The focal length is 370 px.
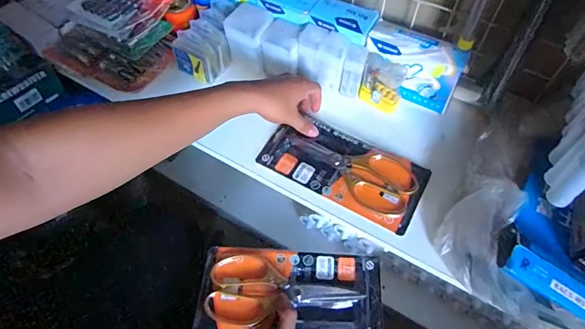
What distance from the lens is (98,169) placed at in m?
0.362

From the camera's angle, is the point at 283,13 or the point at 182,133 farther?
the point at 283,13

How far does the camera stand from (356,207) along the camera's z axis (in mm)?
509

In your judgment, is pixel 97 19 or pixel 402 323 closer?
pixel 97 19

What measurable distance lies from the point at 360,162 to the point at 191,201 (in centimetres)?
48.1

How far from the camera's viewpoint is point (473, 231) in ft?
1.443

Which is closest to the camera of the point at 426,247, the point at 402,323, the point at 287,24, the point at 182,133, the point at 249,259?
the point at 182,133

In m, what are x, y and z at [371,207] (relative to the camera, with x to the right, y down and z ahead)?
(0.108, 0.057, 0.505)

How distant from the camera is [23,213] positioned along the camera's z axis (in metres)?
0.317

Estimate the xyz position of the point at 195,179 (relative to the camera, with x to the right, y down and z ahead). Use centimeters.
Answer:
(-22.3, 3.3, 88.2)

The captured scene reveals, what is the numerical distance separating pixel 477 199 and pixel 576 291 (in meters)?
0.130

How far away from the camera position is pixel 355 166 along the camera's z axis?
1.744 ft

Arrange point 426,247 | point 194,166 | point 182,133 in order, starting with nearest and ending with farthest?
point 182,133, point 426,247, point 194,166

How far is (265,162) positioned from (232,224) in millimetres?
347

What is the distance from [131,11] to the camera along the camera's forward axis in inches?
23.87

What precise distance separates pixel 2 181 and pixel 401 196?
42.5cm

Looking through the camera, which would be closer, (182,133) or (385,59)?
(182,133)

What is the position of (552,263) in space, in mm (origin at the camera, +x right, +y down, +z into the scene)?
(273, 103, 385)

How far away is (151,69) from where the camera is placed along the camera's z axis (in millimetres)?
615

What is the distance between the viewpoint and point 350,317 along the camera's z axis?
1.574 ft

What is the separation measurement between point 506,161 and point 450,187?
0.080 metres

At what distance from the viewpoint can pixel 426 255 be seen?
46.6cm

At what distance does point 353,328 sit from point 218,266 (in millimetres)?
191
